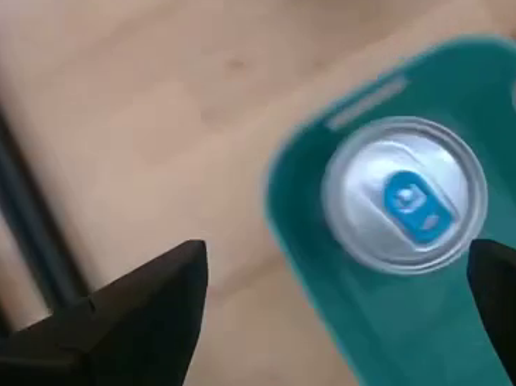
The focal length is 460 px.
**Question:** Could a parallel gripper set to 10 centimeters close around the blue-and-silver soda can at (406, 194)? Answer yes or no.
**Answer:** yes

